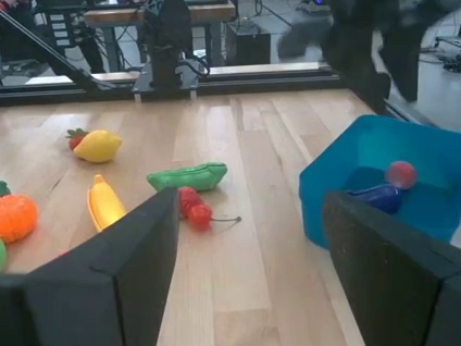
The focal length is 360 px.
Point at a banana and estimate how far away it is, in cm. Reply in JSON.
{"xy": [104, 206], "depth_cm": 35.4}
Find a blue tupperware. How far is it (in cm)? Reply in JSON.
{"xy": [381, 140], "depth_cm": 43.3}
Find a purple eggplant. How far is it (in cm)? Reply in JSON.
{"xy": [381, 196], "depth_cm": 35.2}
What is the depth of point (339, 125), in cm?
56.5
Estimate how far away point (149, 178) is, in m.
0.40
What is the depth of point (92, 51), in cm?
206.0
